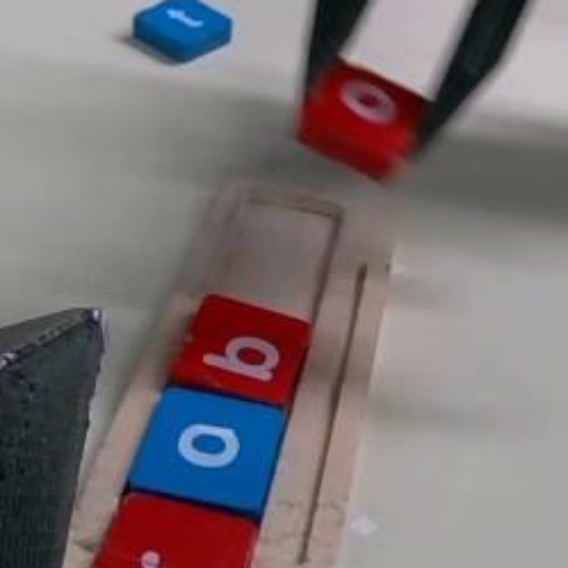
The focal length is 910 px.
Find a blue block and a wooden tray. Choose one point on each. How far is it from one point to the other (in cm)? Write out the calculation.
Blue block: at (183, 28), depth ~ 38.7 cm
Wooden tray: at (288, 242), depth ~ 29.8 cm
Gap across the image ~ 10.7 cm
Depth gap = 38.7 - 29.8 = 8.9 cm
Total distance = sqrt(gap across the image**2 + depth gap**2) = sqrt(10.7**2 + 8.9**2) = 13.9 cm
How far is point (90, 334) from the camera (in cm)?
9.9
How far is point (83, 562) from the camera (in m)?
0.203
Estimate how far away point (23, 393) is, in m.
0.080
